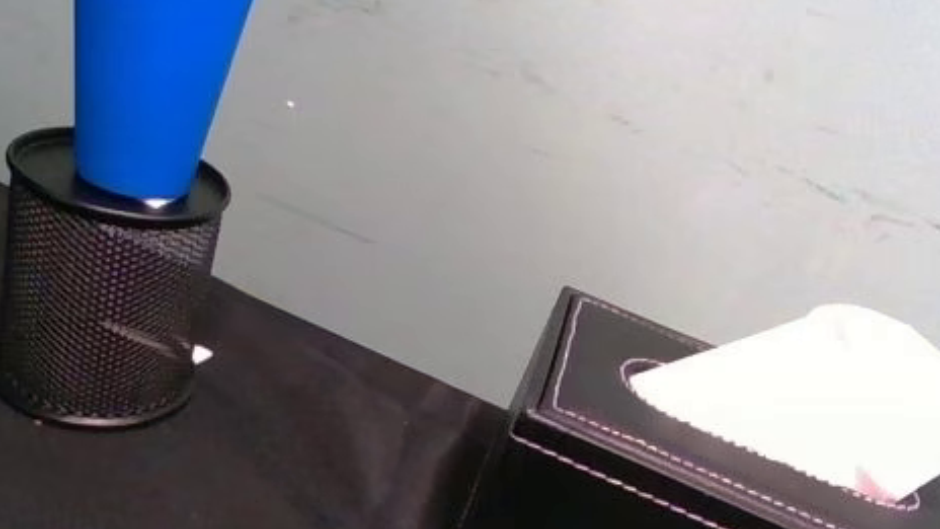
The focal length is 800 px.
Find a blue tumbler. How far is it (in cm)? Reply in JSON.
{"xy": [163, 15], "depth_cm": 25.9}
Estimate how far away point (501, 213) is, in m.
0.670
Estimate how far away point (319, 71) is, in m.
0.678
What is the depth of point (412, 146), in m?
0.675
